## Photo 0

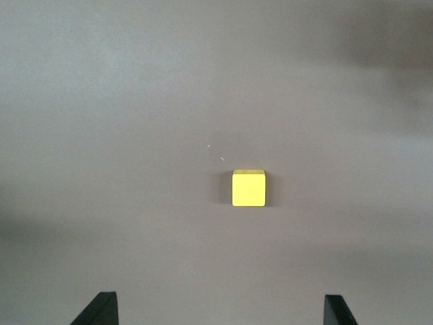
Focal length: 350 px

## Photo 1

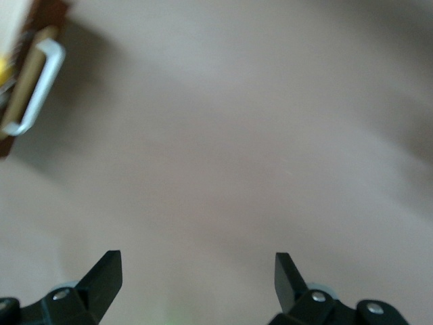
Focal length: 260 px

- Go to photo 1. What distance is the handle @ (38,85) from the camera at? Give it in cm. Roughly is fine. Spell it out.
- Forty-five centimetres.
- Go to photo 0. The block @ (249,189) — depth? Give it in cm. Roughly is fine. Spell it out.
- Fifty-two centimetres.
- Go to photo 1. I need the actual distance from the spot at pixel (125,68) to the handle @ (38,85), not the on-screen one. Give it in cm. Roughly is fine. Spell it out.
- Eighteen centimetres.
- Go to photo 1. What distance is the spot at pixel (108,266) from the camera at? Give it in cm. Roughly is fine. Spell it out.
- Thirteen centimetres.
